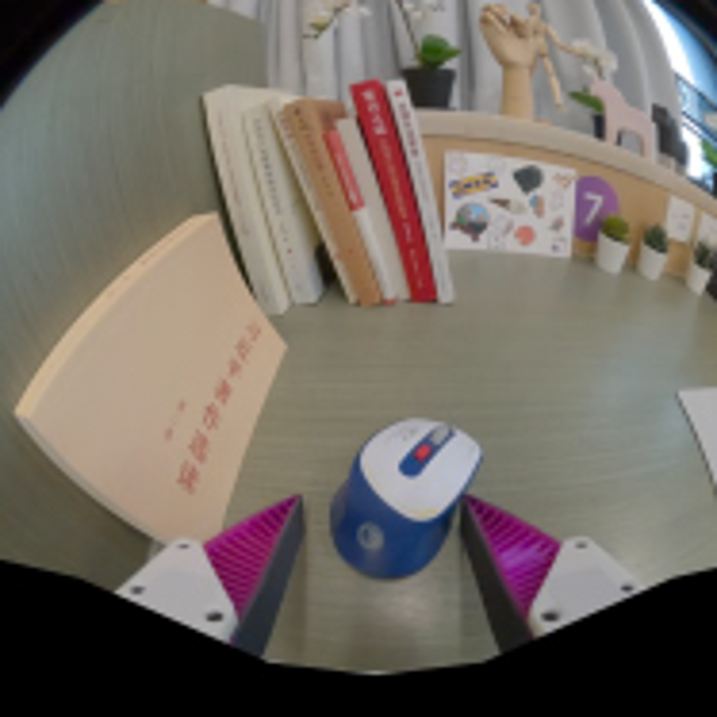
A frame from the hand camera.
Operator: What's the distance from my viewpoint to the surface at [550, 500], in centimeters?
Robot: 18.2
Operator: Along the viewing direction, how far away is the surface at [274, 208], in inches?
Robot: 12.1
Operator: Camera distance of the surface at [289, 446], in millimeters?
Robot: 240
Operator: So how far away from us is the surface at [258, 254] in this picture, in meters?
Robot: 0.324
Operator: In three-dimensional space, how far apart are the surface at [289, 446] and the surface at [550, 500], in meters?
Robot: 0.190
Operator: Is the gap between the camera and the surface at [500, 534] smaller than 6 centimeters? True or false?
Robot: False
